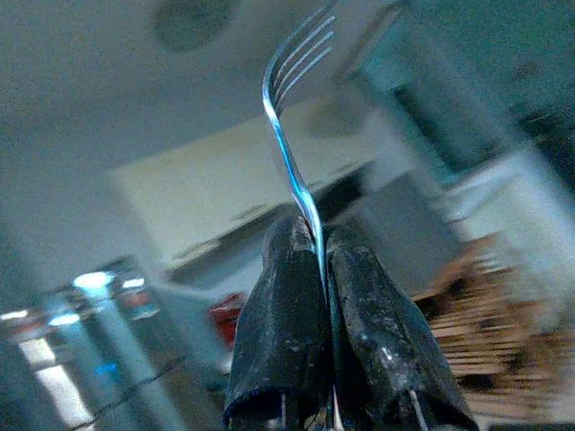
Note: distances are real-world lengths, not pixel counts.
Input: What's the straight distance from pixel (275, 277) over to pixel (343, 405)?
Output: Approximately 2.6 centimetres.
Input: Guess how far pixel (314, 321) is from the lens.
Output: The depth is 6.3 centimetres.
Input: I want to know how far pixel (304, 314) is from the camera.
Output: Somewhere near 6.3 centimetres.
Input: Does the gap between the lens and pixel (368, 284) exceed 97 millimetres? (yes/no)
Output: No
